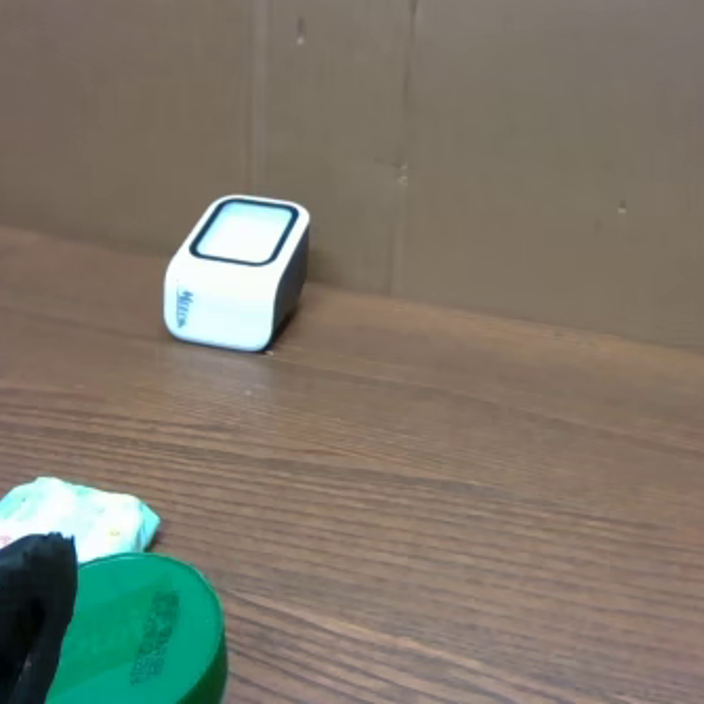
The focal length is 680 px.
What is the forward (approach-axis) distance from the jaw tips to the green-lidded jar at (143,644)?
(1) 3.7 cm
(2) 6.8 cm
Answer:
2
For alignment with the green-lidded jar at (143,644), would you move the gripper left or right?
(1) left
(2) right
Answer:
1
